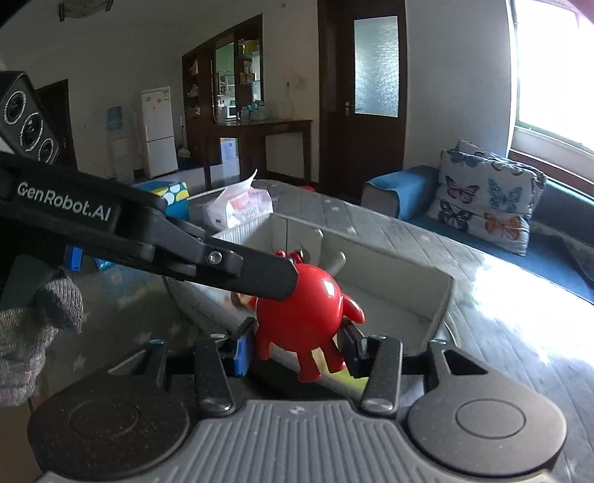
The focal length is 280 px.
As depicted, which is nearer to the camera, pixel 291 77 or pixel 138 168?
pixel 291 77

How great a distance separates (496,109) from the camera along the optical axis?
4.050ft

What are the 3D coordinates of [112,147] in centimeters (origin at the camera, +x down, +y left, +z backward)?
(-170.6, 282.6, -334.4)

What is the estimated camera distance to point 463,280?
383mm

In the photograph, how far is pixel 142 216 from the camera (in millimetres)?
73

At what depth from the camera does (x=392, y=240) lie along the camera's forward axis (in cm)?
49.9

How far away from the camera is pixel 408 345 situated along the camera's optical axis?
285 mm

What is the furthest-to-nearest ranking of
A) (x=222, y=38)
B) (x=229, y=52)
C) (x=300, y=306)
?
(x=229, y=52) → (x=222, y=38) → (x=300, y=306)

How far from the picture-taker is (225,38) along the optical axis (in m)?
2.706

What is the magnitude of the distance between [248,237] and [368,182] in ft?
3.406

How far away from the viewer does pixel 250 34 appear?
94.53 inches

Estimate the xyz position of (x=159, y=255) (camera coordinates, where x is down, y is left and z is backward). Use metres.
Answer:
(-0.001, 0.046, -0.085)

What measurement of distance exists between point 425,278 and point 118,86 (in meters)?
4.769

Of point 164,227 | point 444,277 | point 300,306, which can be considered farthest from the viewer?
point 444,277

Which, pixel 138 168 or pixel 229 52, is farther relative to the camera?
pixel 138 168

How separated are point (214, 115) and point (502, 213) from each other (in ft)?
12.736

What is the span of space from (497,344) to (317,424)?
33.5 centimetres

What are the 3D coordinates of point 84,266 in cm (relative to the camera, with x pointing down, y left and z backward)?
(1.6, 42.1, -43.5)

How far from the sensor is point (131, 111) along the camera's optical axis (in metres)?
3.334

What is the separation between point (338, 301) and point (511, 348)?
11.54 inches

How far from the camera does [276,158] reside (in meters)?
2.854

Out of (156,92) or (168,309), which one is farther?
(156,92)

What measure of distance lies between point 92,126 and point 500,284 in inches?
188.36
